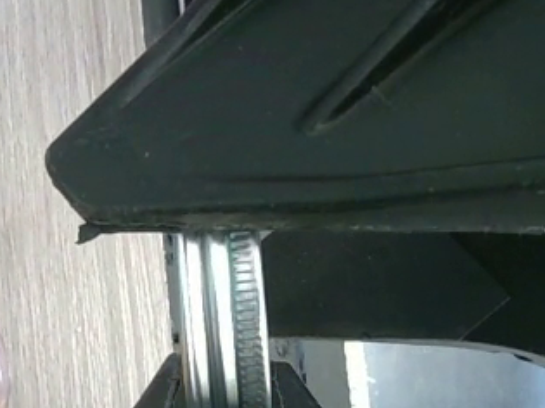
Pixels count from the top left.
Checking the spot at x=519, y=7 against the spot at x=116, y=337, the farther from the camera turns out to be the spot at x=116, y=337.
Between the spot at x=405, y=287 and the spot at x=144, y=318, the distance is 0.220 meters.
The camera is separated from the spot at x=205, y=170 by 0.088 meters.
